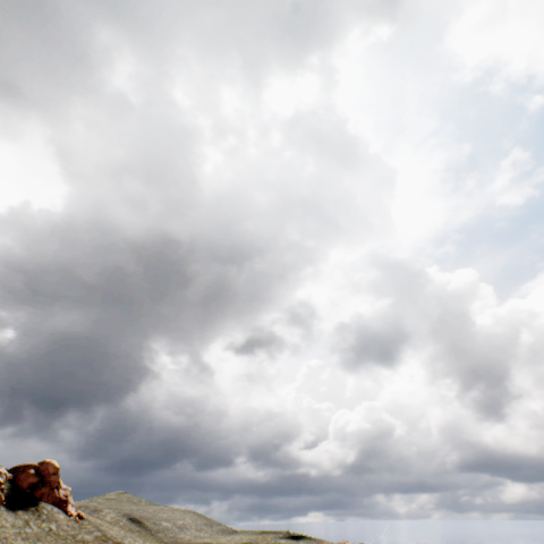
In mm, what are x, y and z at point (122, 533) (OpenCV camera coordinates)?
(-27993, 50460, 67336)

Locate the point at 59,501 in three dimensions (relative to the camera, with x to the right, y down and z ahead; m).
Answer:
(-38.36, 42.61, 65.51)

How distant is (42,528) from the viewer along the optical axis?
56507 mm

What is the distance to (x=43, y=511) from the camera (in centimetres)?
5990

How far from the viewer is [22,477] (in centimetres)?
6399

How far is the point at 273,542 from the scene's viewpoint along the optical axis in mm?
72817

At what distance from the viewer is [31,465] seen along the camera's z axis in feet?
217

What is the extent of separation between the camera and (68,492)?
67888mm

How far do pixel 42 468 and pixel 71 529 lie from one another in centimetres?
1295

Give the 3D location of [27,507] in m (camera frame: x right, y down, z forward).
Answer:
(-39.60, 39.17, 59.00)

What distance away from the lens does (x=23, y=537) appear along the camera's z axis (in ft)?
172

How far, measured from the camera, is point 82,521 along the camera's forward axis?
2491 inches

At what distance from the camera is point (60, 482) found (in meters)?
66.4
